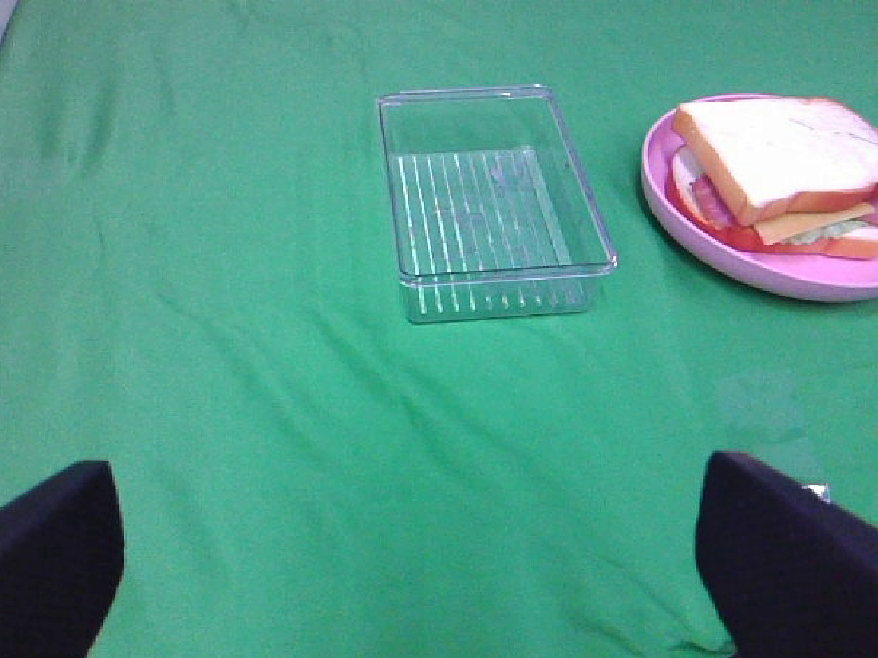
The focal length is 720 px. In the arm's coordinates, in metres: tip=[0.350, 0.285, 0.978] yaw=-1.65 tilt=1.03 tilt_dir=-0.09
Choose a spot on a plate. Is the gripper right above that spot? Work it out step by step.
Plate: pixel (811, 277)
Where the gripper would land: below the image
Error right in the image: about 0.261 m
Error up in the image: about 0.250 m
Image right, in the arm's axes = (cos(yaw), sin(yaw)) = (cos(-1.65), sin(-1.65)) = (-0.079, -0.997)
Image up, in the arm's axes = (-sin(yaw), cos(yaw)) = (0.997, -0.079)
Move = error right * image right + error up * image up = 0.261 * (-0.079, -0.997) + 0.250 * (0.997, -0.079) = (0.229, -0.280) m
New position = tip + move = (0.350, 0.285) + (0.229, -0.280) = (0.579, 0.005) m
Length of the move = sqrt(0.229^2 + (-0.280)^2) = 0.362 m
Lined up (within 0.02 m)? 0.362 >= 0.02, so no
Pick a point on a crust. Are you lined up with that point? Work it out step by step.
Crust: pixel (734, 195)
Where the gripper would land: below the image
Error right in the image: about 0.222 m
Error up in the image: about 0.308 m
Image right, in the arm's axes = (cos(yaw), sin(yaw)) = (cos(-1.65), sin(-1.65)) = (-0.079, -0.997)
Image up, in the arm's axes = (-sin(yaw), cos(yaw)) = (0.997, -0.079)
Move = error right * image right + error up * image up = 0.222 * (-0.079, -0.997) + 0.308 * (0.997, -0.079) = (0.290, -0.246) m
New position = tip + move = (0.350, 0.285) + (0.290, -0.246) = (0.640, 0.039) m
Length of the move = sqrt(0.290^2 + (-0.246)^2) = 0.380 m
Lined up (within 0.02 m)? 0.380 >= 0.02, so no
